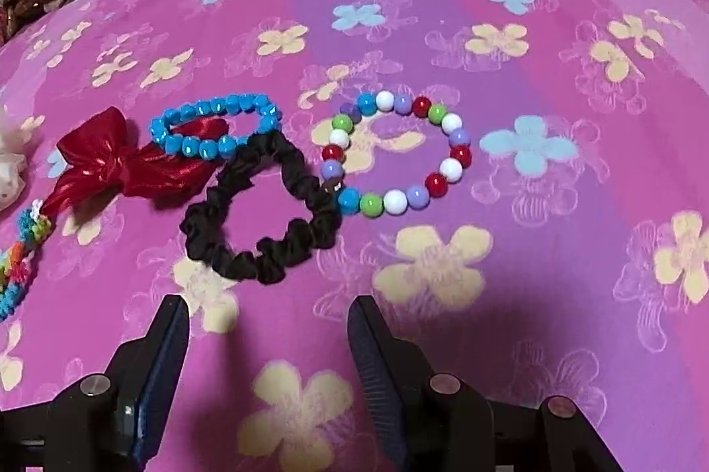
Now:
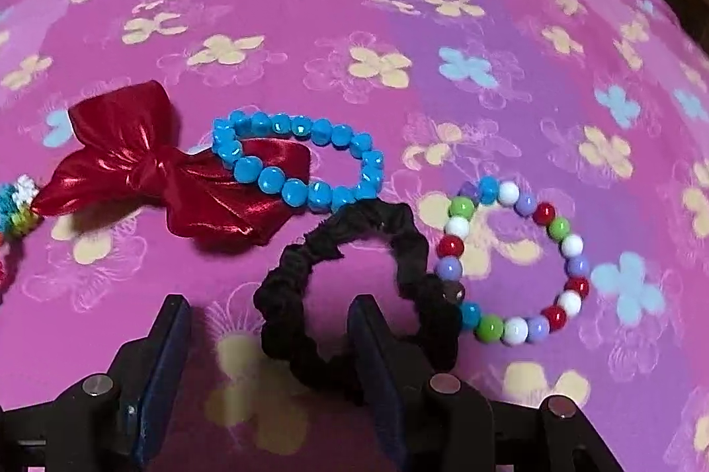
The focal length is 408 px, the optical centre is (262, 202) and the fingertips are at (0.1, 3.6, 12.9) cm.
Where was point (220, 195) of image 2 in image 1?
[164, 169]
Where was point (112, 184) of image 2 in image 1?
[91, 183]
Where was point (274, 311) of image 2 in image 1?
[190, 229]
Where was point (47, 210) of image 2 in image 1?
[53, 214]
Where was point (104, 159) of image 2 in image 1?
[85, 169]
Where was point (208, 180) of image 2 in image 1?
[155, 161]
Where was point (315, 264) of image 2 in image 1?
[232, 195]
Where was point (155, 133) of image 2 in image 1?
[115, 141]
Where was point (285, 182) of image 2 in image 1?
[200, 144]
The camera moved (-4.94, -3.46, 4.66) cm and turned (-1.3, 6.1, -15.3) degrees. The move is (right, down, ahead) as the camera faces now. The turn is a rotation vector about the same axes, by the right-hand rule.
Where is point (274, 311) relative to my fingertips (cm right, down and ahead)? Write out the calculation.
Match in image 1: (190, 229)
Lens distortion: small
Corrected for the turn = (190, 229) rotated by (1.3, -6.1, 15.3) degrees = (141, 194)
Disparity in x = 141 - 274 = -133 px
Pixels from centre = 141 - 262 = -121 px
Depth = (focal length * move right - pixels from centre * move ahead) / disparity = (408 * (-4.94) - (-121) * 4.66) / (-133) = (-2015.52 - (-563.86)) / (-133) = -1451.66 / (-133) = 10.9 cm
Right of the camera = (x - centre x) * depth / focal length = (274 - 262) * 10.9 / 408 = 0.3 cm
Down from the camera = (y - centre y) * depth / focal length = (311 - 202) * 10.9 / 408 = 2.9 cm
Offset = (right, down, depth) - fingertips = (0.3, 2.9, 10.9) - (0.1, 3.6, 12.9) = (0.2, -0.7, -2.0) cm
Would the fingertips close on that exact spot? maybe
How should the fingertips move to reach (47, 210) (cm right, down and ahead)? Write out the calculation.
Match in image 1: (53, 214)
Lens distortion: too large to triangulate
Depth by eye ≈ 13.7 cm
Right of the camera ≈ -8.0 cm
Down from the camera ≈ 0.3 cm
Offset = (right, down, depth) - fingertips = (-8.0, 0.3, 13.7) - (0.1, 3.6, 12.9) = (-8.1, -3.3, 0.8) cm
Would the fingertips close on that exact spot? no
